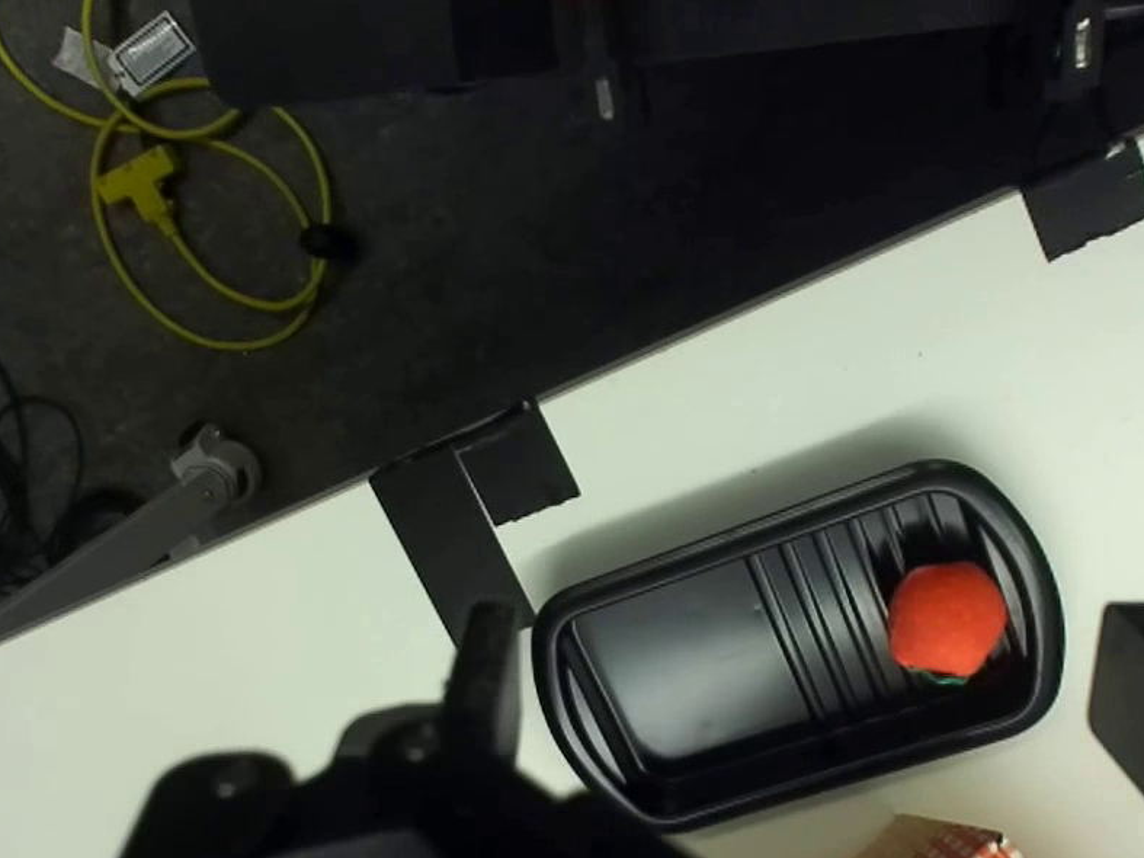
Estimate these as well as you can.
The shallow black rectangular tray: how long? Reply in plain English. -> Maybe 26.3 cm.
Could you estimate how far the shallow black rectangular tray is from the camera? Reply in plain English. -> About 57.6 cm.
